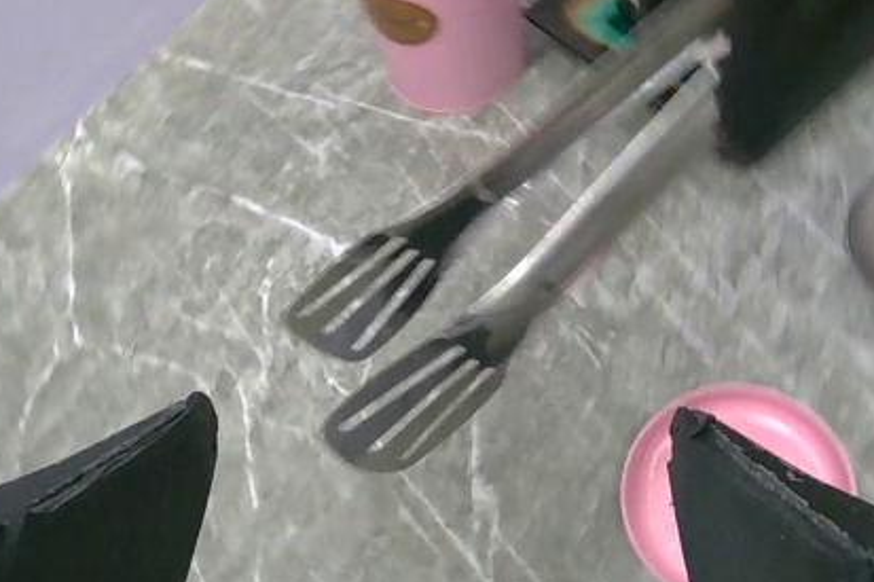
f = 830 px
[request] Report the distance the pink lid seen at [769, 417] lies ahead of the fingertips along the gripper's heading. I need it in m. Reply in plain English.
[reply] Counting only the direction the gripper points, the pink lid seen at [769, 417] is ahead of the jaw tips by 0.157 m.
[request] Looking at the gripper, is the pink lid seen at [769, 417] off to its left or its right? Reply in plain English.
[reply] In this image, the pink lid seen at [769, 417] sits on the gripper's right.
